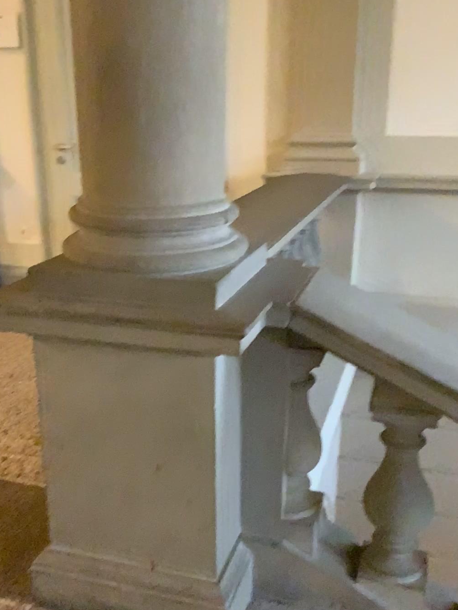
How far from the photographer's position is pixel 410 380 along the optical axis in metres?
1.72

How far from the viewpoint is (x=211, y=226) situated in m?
1.75

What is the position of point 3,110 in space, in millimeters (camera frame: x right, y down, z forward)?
(-1489, -1283, 4803)

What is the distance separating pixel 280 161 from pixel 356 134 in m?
0.46

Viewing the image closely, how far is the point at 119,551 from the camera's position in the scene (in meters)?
1.90

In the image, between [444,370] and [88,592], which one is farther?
[88,592]

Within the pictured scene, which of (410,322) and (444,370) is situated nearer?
(444,370)

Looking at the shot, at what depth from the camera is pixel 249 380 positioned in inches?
73.9

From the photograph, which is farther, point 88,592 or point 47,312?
point 88,592

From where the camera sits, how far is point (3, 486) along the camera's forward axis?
2.58m

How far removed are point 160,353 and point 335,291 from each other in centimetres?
49

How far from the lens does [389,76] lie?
13.5ft

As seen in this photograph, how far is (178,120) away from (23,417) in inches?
74.8

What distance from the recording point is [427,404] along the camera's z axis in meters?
1.74

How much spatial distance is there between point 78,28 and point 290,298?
800 mm

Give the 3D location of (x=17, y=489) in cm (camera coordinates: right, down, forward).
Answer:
(-76, 66, 256)

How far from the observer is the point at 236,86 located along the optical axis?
14.0 feet

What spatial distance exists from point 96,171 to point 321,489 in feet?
4.01

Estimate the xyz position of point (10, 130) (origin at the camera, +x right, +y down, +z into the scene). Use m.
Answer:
(-1.45, -1.15, 4.83)

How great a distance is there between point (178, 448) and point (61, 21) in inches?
141

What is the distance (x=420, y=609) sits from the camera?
2.01m
